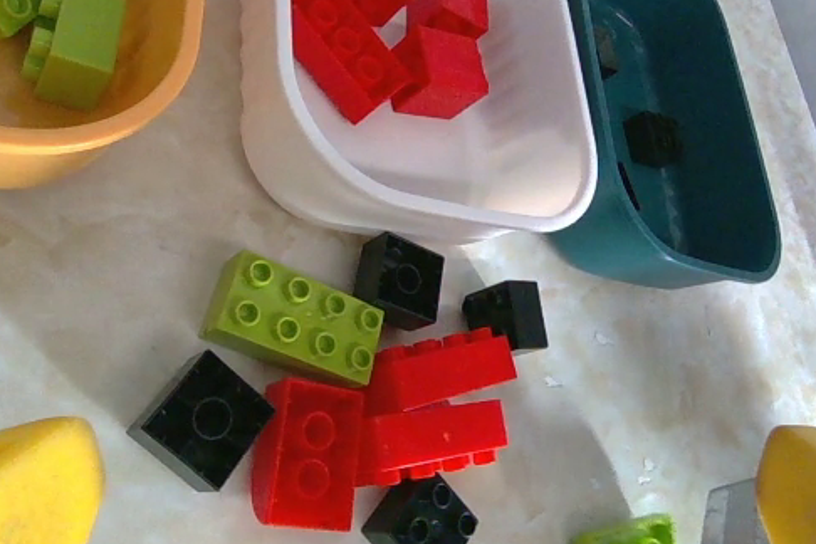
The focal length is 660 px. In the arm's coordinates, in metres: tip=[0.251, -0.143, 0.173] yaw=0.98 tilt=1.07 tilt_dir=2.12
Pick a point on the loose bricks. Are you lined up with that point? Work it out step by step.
Loose bricks: pixel (387, 413)
Spot straight below the gripper: (117, 501)
Gap right in the picture: about 0.081 m
Gap up in the picture: about 0.033 m
Picture right, in the arm's axes = (cos(yaw), sin(yaw)) = (cos(0.98), sin(0.98)) = (0.557, 0.830)
Picture up, in the arm's axes = (-sin(yaw), cos(yaw)) = (-0.830, 0.557)
Move = gap right * picture right + gap up * picture up = 0.081 * (0.557, 0.830) + 0.033 * (-0.830, 0.557) = (0.018, 0.086) m
New position = tip + move = (0.251, -0.143) + (0.018, 0.086) = (0.269, -0.057) m
Distance to move = sqrt(0.018^2 + 0.086^2) = 0.088 m
Lined up (within 0.02 m)? 0.088 >= 0.02, so no
